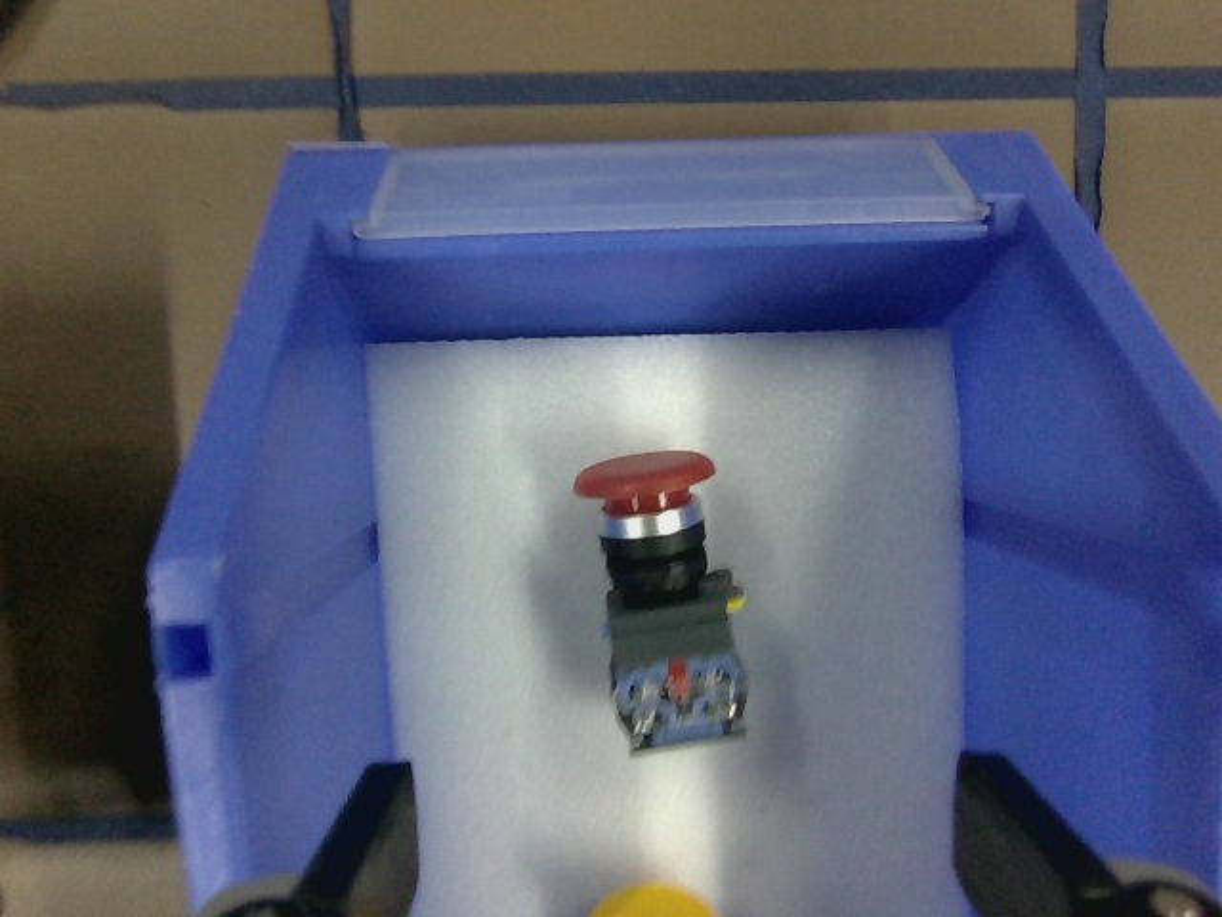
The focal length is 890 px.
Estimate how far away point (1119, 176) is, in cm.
29.3
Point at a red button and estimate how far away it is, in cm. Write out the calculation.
Position in the image: (646, 482)
Edges: (576, 491), (710, 476)
Span in pixels = √((710 - 576)² + (491 - 476)²) = 135 px
Physical span ≈ 3.7 cm
Distance from the camera = focal length × physical span / span in pixels = 890 × 3.7 / 135 = 24.4 cm
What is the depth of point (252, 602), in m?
0.168
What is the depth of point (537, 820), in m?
0.270
